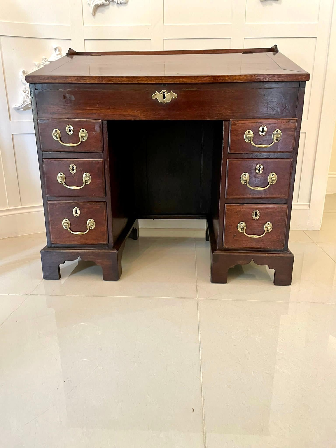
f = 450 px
How far is the white carved wall ornament seen at (26, 88) to the drawer front seen at (173, 106) in metres? Answer: 0.8m.
real length of the white carved wall ornament seen at (26, 88) in metres? Answer: 0.3m.
Compare the depth of the drawer front seen at (173, 106) and the white carved wall ornament seen at (26, 88). Which is farther? Answer: The white carved wall ornament.
Estimate how far from the lens the small drawer seen at (262, 135) is. I need it in metres. Answer: 1.4m.
